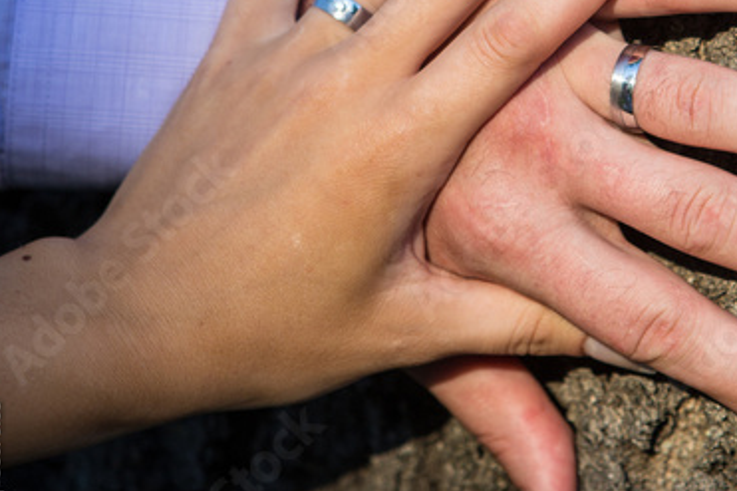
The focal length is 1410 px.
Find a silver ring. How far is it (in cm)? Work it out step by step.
Pixel: (626, 86)
Edges: (620, 126), (634, 44)
Size in the image = √((634 - 620)² + (126 - 44)²) = 83 px
True size ≈ 2.0 cm
Distance = focal length · true size / size in the image = 1410 · 2.0 / 83 = 34.0 cm
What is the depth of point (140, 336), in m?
0.335
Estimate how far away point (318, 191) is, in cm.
33.5
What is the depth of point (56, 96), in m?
0.401
